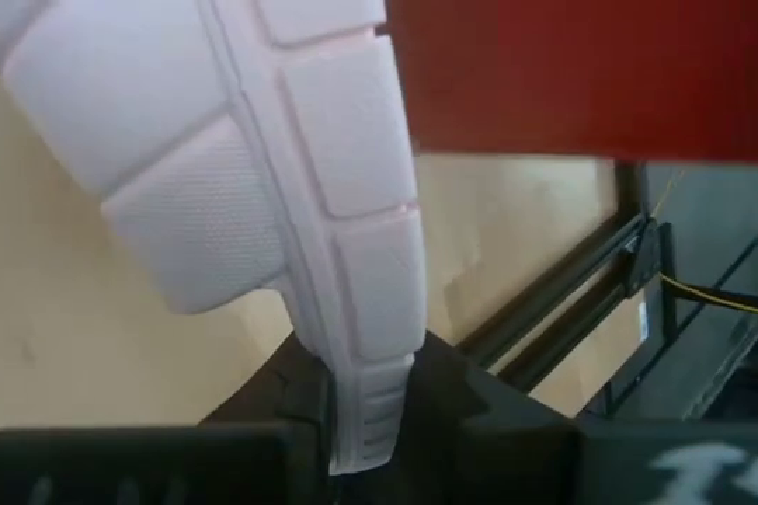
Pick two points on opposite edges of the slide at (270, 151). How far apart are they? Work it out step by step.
Actual span ≈ 5.0 cm
Endpoints: (135, 256), (393, 56)
Span in the image = √((393 - 135)² + (256 - 56)²) = 326 px
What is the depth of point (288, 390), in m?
0.06
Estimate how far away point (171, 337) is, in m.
0.24
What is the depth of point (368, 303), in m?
0.07
